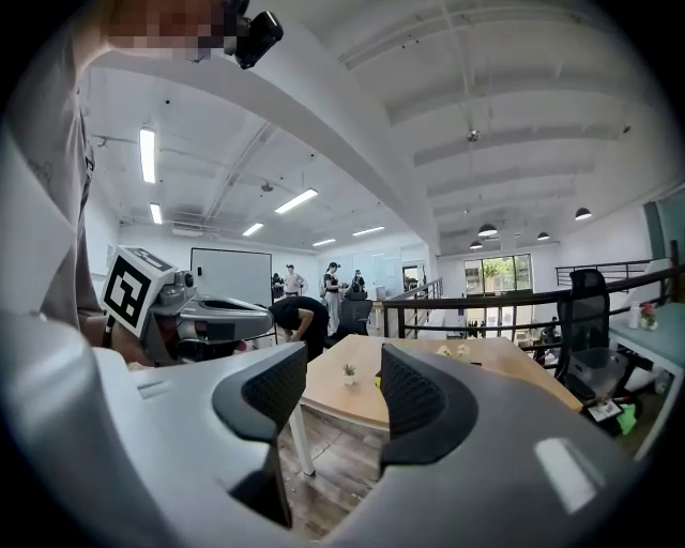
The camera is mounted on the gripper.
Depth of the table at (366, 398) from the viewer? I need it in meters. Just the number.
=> 0.535
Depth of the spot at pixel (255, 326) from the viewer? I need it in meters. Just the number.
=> 0.173
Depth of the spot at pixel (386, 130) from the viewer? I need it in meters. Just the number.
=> 2.103
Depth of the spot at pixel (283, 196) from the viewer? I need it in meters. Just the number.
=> 4.264
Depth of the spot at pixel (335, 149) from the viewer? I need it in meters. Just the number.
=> 1.045
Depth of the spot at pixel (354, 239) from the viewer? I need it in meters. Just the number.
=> 6.707
